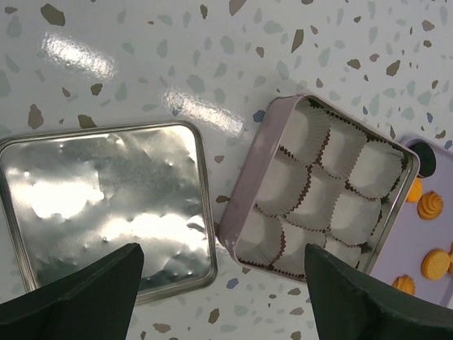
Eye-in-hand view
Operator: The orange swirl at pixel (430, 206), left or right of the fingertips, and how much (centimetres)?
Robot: right: 27.8 cm
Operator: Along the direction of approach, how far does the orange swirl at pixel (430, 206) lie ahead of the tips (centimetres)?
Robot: ~20.2 cm
